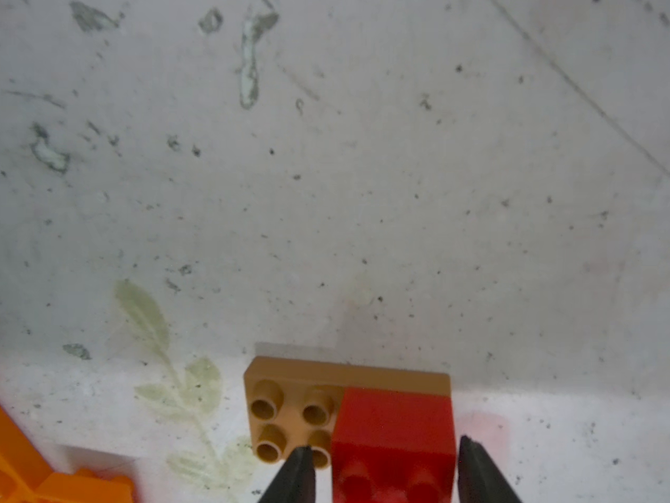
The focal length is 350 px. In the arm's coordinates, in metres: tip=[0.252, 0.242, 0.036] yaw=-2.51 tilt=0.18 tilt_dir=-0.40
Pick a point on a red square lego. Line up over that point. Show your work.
Red square lego: at (393, 446)
Spot straight below the gripper: (385, 465)
Gap right in the image ≈ 0.002 m
Gap up in the image ≈ 0.008 m
Image right, in the arm's axes = (cos(yaw), sin(yaw)) = (cos(-2.51), sin(-2.51)) = (-0.807, -0.590)
Image up, in the arm's axes = (-sin(yaw), cos(yaw)) = (0.590, -0.807)
Move = gap right × image right + gap up × image up = 0.002 × (-0.807, -0.590) + 0.008 × (0.590, -0.807) = (0.003, -0.008) m
Target = tip + move = (0.252, 0.242) + (0.003, -0.008) = (0.255, 0.234) m
Distance to move = √(0.003² + (-0.008)²) = 0.009 m
Already lined up (within 0.02 m)? 0.009 < 0.02, so yes
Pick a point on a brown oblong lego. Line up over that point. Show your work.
Brown oblong lego: at (298, 408)
Spot straight below the gripper: (385, 465)
Gap right in the image ≈ -0.028 m
Gap up in the image ≈ 0.003 m
Image right, in the arm's axes = (cos(yaw), sin(yaw)) = (cos(-2.51), sin(-2.51)) = (-0.807, -0.590)
Image up, in the arm's axes = (-sin(yaw), cos(yaw)) = (0.590, -0.807)
Move = gap right × image right + gap up × image up = -0.028 × (-0.807, -0.590) + 0.003 × (0.590, -0.807) = (0.024, 0.014) m
Target = tip + move = (0.252, 0.242) + (0.024, 0.014) = (0.276, 0.256) m
Distance to move = √(0.024² + 0.014²) = 0.028 m
Already lined up (within 0.02 m)? 0.028 ≥ 0.02, so no
